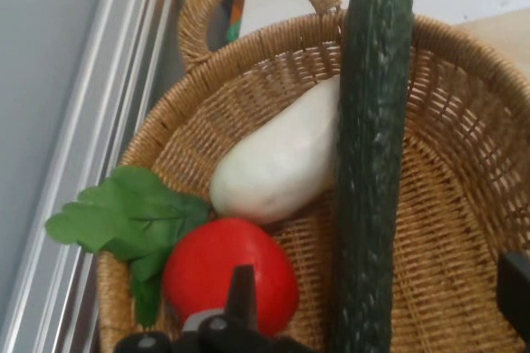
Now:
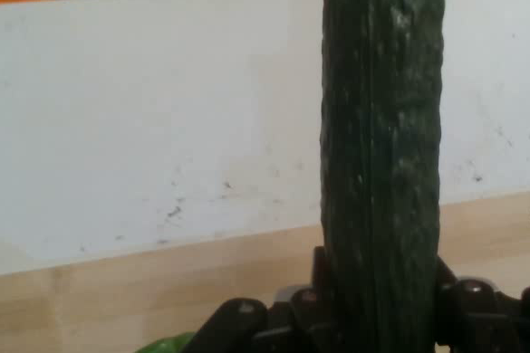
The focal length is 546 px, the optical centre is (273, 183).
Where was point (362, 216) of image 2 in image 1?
moved
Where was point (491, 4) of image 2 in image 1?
out of view
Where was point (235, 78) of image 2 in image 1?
out of view
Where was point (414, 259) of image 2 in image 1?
moved
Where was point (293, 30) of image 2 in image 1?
out of view
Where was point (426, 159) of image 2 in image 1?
moved
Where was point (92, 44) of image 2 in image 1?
out of view
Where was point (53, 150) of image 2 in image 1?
out of view
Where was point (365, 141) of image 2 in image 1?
moved
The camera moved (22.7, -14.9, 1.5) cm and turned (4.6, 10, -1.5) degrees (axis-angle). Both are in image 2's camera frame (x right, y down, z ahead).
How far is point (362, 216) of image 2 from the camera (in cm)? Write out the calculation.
In image 1: it moved, so can't triangulate
Depth by eye: about 13.5 cm
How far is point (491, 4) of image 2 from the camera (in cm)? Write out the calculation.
In image 1: out of view, so can't triangulate
Depth by eye: about 49.9 cm
